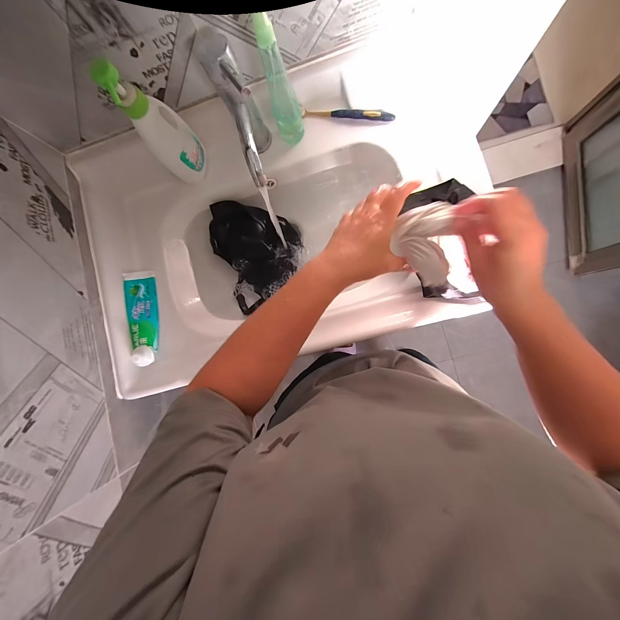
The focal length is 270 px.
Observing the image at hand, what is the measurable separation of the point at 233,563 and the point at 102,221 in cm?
61.6

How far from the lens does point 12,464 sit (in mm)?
332

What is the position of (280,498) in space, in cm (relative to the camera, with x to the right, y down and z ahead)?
(-1.8, 11.2, 16.3)

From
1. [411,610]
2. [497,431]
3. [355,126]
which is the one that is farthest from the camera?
[355,126]

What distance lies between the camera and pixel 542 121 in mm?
1220

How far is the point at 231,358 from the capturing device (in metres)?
0.290

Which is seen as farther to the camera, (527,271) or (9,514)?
(9,514)

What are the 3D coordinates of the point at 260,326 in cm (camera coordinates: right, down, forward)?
(-5.4, 1.7, 29.9)

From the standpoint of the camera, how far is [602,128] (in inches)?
40.84

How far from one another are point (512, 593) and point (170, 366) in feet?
1.775

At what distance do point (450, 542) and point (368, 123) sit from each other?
0.583 meters

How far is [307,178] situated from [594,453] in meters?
0.567

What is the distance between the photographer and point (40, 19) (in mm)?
329

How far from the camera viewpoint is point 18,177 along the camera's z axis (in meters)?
0.422

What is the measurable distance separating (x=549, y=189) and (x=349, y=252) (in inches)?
54.62

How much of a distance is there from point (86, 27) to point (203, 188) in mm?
237

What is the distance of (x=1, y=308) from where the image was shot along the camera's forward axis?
14.10 inches

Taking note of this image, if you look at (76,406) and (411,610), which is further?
(76,406)

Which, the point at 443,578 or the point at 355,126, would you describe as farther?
the point at 355,126

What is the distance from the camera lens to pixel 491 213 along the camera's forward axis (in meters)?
0.263

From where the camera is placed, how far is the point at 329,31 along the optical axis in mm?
429

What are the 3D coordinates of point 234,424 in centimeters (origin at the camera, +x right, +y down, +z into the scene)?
(-7.2, 11.0, 26.3)

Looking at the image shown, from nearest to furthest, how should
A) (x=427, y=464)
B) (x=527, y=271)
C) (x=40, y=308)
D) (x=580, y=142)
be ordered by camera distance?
(x=427, y=464), (x=527, y=271), (x=40, y=308), (x=580, y=142)
